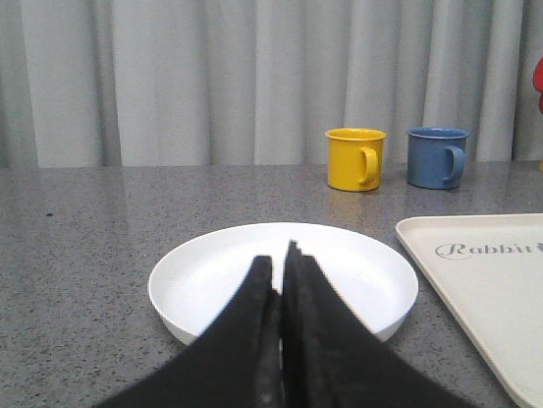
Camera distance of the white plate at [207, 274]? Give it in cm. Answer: About 38 centimetres
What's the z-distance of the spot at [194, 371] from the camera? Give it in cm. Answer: About 7 centimetres
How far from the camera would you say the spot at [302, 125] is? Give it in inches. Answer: About 29 inches
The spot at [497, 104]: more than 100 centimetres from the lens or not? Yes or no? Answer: No
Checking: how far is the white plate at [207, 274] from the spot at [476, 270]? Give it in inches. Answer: About 8 inches
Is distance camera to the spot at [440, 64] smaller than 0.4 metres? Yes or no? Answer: No
